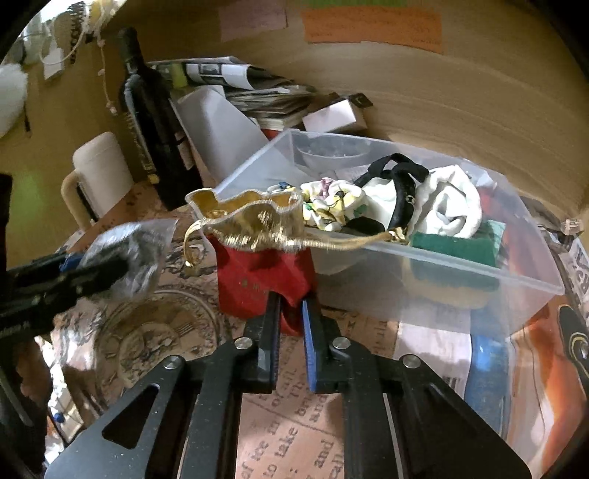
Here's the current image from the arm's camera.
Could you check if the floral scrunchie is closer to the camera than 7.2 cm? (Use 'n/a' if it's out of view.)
No
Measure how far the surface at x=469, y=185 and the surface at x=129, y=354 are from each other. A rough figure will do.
29 cm
